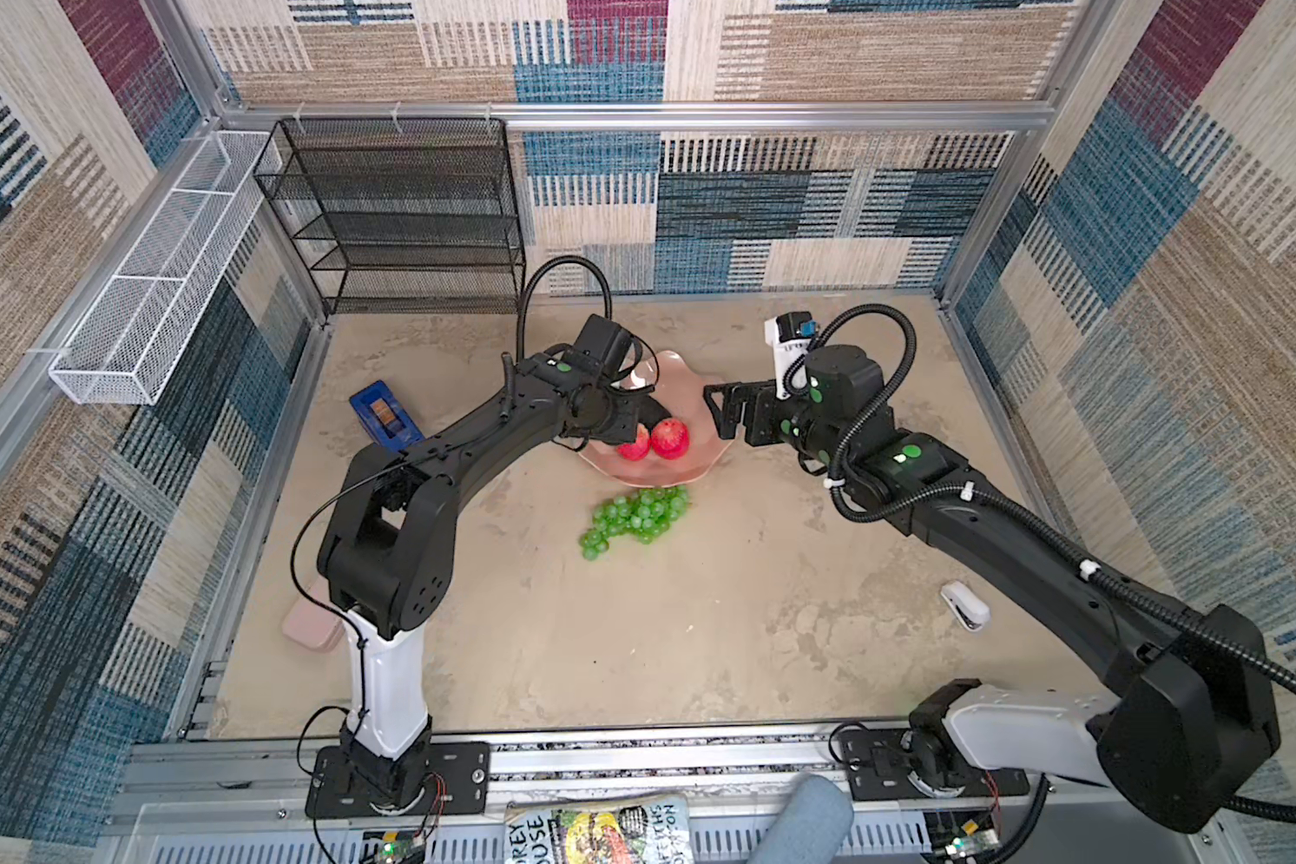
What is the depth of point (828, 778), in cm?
74.1
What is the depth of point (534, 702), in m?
0.801
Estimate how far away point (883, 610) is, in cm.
86.9
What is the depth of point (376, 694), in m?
0.584
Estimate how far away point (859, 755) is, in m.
0.756
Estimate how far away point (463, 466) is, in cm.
54.3
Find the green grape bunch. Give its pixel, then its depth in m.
(642, 514), 0.900 m
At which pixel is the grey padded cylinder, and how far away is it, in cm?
(813, 821), 69.6 cm
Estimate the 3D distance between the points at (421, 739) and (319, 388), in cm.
64.3
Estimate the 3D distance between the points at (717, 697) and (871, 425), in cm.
42.8
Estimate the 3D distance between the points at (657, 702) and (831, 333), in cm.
49.1
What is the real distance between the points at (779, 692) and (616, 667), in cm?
20.2
